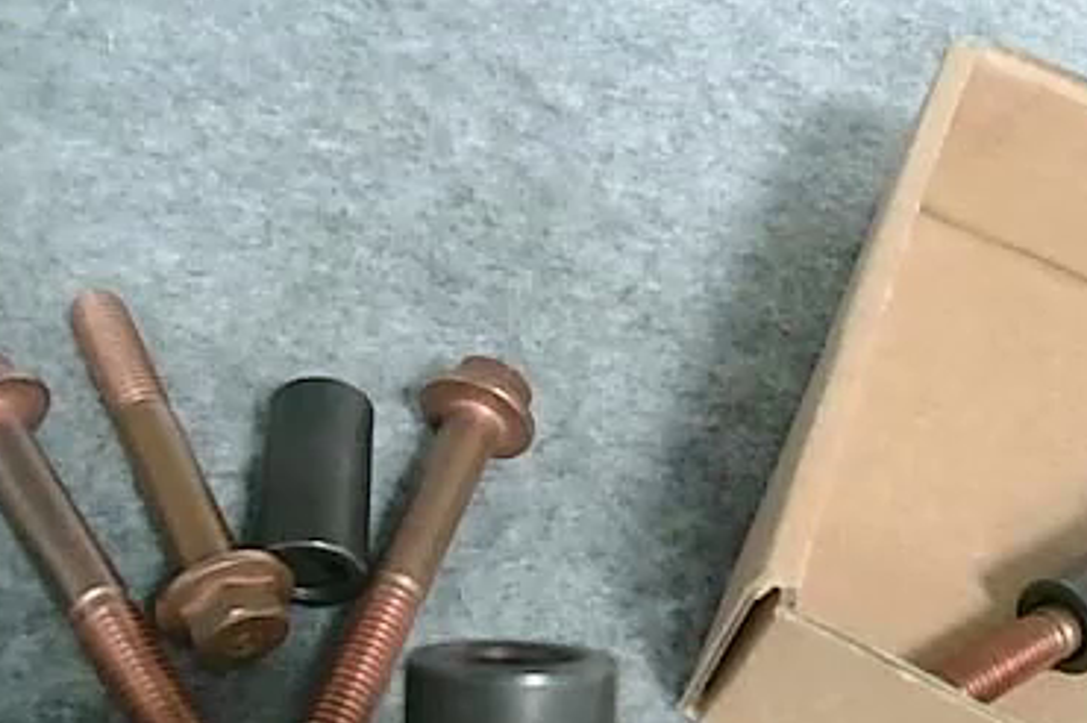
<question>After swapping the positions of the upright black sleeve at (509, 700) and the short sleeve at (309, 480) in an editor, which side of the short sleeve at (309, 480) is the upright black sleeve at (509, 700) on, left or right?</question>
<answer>left</answer>
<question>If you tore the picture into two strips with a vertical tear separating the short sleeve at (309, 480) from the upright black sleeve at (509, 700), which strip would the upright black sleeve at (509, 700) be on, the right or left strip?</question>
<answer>right</answer>
